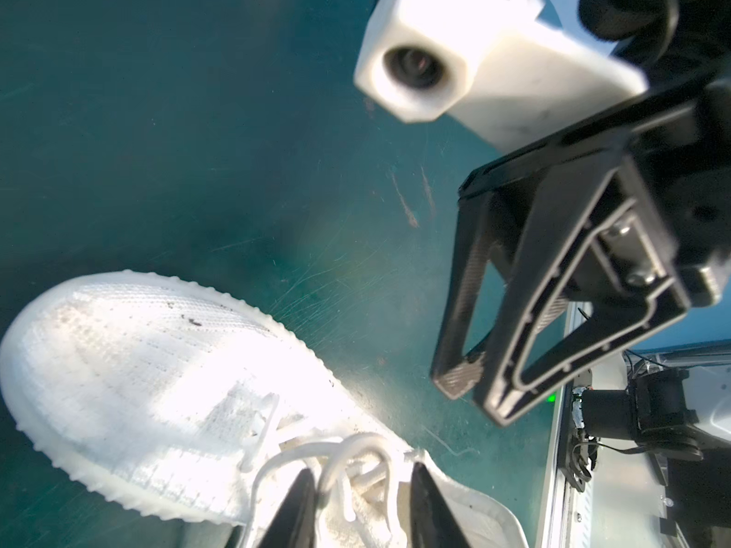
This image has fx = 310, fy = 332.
The shoe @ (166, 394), relative to the gripper: left side or right side?
1. right
2. left
2.
Would the hand remain short of the shoe following a 6cm forward move along its axis?
1. Yes
2. No
2.
